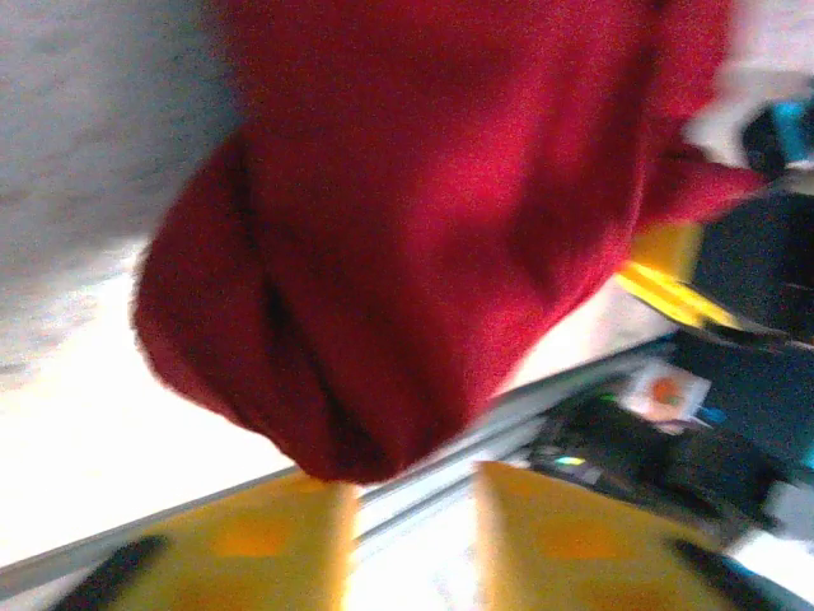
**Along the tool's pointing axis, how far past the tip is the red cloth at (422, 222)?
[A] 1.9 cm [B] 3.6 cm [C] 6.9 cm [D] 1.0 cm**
[B] 3.6 cm

